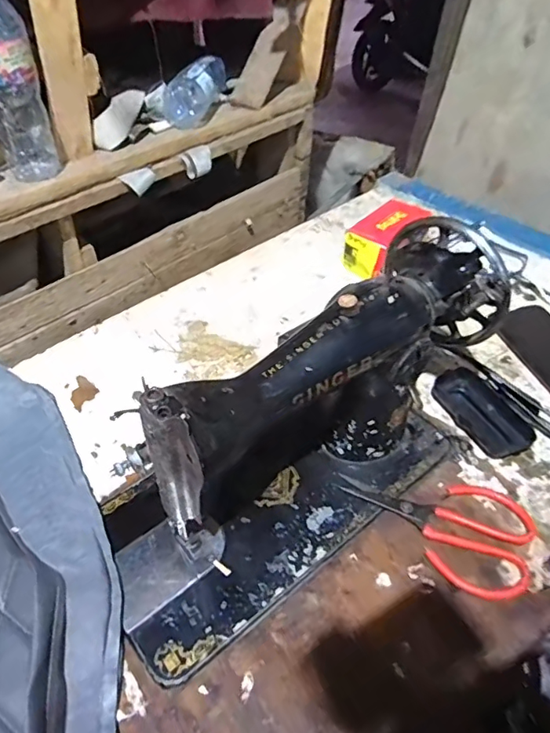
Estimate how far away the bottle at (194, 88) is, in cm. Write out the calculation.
Endpoints: (164, 118), (224, 63)
Actual size ≈ 13.6 cm
Size in the image = sqrt((224 - 164)^2 + (118 - 63)^2) = 81 px
Focal length ≈ 510 px
Depth = focal length * actual size / size in the image = 510 * 13.6 / 81 = 85.6 cm
